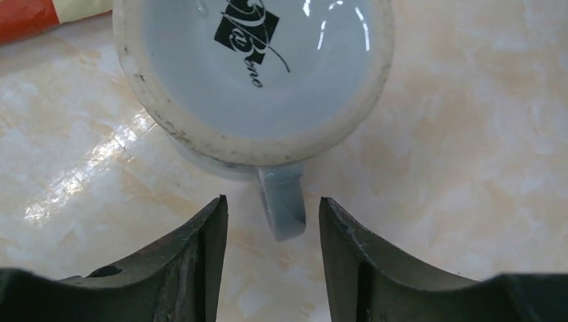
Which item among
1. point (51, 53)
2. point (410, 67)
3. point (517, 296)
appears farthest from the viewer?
point (410, 67)

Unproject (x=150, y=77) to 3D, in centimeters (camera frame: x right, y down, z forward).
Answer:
(-3.0, -1.9, 7.7)

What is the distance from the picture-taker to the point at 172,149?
0.555 feet

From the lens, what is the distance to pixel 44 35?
0.518ft

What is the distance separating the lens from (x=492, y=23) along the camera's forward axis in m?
0.197

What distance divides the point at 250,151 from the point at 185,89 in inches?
0.82

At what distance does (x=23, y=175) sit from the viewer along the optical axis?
15.8 centimetres

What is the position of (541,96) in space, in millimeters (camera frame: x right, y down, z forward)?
(153, -39, 204)

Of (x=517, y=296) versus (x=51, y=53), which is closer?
(x=517, y=296)

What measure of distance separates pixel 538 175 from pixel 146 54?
0.739 ft

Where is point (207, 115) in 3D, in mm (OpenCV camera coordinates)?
(-18, -11, 82)

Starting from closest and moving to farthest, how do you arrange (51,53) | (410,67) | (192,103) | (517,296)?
(517,296)
(192,103)
(51,53)
(410,67)

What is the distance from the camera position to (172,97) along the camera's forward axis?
0.079 metres

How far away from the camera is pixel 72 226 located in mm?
162

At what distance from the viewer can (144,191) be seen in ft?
0.550

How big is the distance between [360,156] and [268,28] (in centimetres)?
11.2

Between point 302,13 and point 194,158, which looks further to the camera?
point 194,158

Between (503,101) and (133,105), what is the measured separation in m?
0.203

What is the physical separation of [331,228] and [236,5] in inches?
3.00

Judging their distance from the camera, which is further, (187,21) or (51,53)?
(51,53)

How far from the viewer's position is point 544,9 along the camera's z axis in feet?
0.663

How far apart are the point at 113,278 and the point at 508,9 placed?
23.7 centimetres

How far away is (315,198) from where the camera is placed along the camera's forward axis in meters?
0.182
